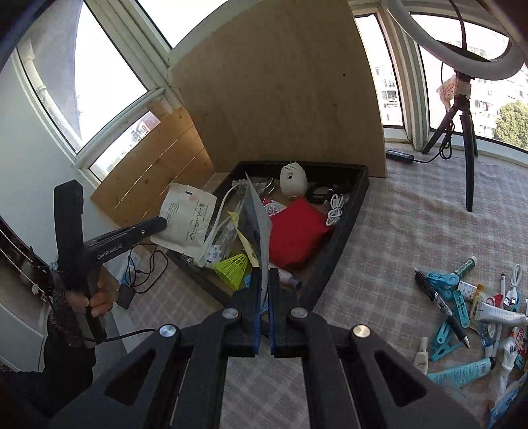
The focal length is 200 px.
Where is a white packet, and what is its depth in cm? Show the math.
Location: (188, 218)
Edge pixels: (176, 251), (198, 188)
Size in pixels = sqrt((198 - 176)^2 + (251 - 188)^2) = 67 px
Real size: about 9.8 cm
Depth = focal length * real size / size in pixels = 200 * 9.8 / 67 = 29.3 cm
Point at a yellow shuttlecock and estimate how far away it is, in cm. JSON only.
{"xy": [231, 269], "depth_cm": 33.3}
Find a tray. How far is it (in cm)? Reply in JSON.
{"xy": [343, 238], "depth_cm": 29.5}
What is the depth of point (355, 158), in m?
0.36
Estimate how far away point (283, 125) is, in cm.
41.6
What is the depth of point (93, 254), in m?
0.15
